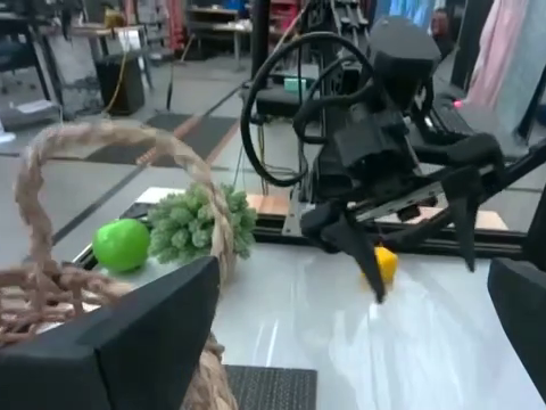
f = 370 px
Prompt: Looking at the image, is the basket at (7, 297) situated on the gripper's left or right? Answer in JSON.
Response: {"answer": "left"}

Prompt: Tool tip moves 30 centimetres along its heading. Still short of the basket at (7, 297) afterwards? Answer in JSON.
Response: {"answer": false}

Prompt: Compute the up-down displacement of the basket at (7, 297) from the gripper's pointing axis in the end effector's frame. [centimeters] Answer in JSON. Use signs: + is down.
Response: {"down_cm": 8.9}

